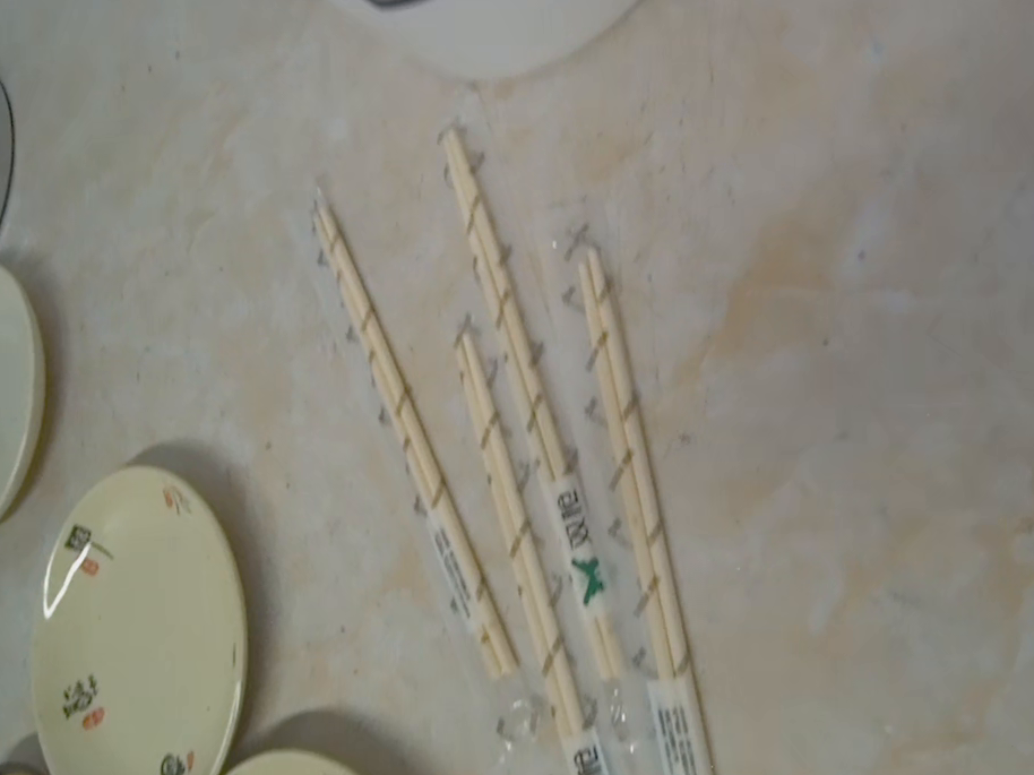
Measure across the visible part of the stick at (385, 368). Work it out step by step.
Real span ≈ 19.2 cm
Endpoints: (320, 201), (506, 675)
Span in the image = √((506 - 320)² + (675 - 201)²) = 509 px
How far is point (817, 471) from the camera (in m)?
0.21
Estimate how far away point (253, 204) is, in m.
0.34
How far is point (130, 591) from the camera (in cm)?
35.6
